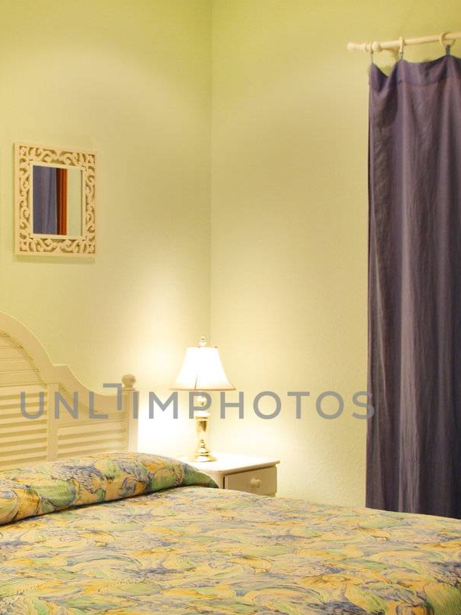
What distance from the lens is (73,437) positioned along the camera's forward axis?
173 inches

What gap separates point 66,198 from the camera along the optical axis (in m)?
4.56

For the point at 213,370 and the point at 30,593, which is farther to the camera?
the point at 213,370

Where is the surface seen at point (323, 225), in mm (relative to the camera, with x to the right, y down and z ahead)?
(385, -338, 4978)

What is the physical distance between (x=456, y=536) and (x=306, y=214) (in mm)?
1966

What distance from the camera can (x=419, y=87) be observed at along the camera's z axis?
4605 mm

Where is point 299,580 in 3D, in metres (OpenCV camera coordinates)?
(0.17, 0.67, 2.85)

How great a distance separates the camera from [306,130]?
5.04 meters

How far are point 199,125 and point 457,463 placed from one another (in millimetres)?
1875

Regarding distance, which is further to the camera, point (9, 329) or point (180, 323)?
point (180, 323)

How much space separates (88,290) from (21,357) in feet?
1.78

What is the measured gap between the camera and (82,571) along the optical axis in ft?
9.57

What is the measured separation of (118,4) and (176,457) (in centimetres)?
186

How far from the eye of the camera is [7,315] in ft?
13.6

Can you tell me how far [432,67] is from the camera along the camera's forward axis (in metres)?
4.58

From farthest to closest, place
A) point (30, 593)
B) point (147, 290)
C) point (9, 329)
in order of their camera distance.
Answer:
point (147, 290) → point (9, 329) → point (30, 593)

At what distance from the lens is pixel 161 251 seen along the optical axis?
503cm

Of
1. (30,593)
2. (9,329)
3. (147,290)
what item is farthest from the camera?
(147,290)

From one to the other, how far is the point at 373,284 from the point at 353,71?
89 centimetres

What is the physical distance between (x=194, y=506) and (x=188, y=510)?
0.06 m

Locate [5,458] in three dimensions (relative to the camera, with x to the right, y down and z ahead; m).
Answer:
(-0.79, 0.53, 4.12)

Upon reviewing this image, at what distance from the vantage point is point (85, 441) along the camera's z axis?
4.45m

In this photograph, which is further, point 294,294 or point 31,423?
point 294,294
